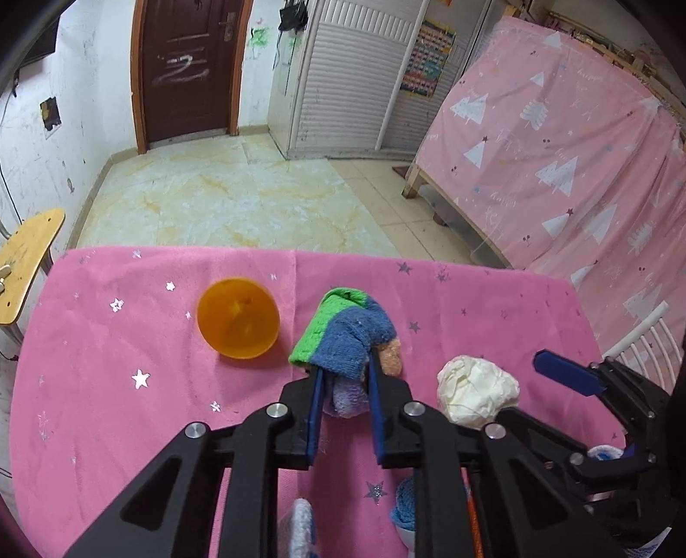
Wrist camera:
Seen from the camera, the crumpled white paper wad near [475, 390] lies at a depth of eleven centimetres.
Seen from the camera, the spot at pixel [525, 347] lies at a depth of eighteen centimetres.
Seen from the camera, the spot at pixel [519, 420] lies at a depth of nine centimetres.
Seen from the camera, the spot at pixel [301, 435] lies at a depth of seven centimetres.
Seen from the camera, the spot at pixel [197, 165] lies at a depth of one hundred fifty-two centimetres.
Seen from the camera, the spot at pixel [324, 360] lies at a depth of eleven centimetres.
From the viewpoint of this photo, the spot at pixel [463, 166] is one hundred twenty-five centimetres away.
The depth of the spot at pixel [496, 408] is eleven centimetres.
